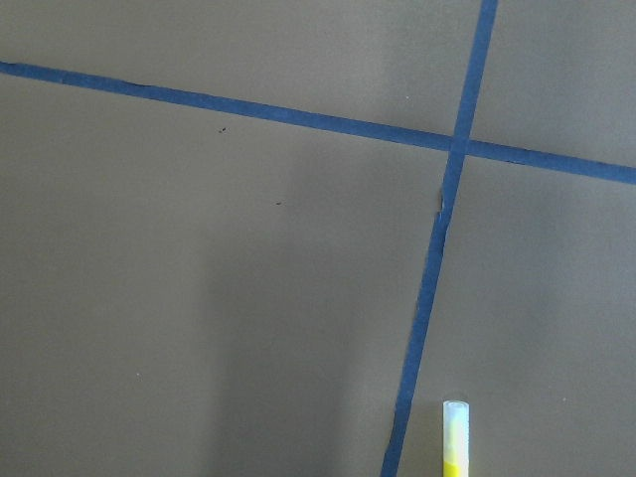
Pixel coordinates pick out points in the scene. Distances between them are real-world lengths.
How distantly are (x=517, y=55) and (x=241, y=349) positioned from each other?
269 millimetres

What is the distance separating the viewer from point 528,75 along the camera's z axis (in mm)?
298

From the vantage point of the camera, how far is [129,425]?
0.329 meters

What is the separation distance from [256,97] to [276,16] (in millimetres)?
58

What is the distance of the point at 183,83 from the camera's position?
0.328m

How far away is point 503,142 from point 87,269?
0.303 m

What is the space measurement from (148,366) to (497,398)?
0.785 feet

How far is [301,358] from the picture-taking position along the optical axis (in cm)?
31.4

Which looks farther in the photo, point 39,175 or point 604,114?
point 39,175

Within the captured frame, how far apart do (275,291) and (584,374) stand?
206 millimetres

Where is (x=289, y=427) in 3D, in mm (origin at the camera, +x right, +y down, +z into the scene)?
(-20, 131, 315)

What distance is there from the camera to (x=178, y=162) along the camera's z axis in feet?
1.073

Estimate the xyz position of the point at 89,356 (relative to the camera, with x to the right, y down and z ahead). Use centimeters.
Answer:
(-16.6, 8.7, 33.3)

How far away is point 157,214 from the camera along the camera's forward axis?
0.328 meters

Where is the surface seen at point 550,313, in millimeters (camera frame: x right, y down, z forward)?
(148, 49, 295)

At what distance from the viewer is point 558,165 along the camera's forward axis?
11.59 inches

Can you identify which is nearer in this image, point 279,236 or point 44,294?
point 279,236

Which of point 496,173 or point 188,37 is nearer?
point 496,173

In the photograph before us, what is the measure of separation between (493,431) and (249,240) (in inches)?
8.05

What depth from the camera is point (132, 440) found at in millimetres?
328

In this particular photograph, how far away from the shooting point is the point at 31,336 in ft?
1.114
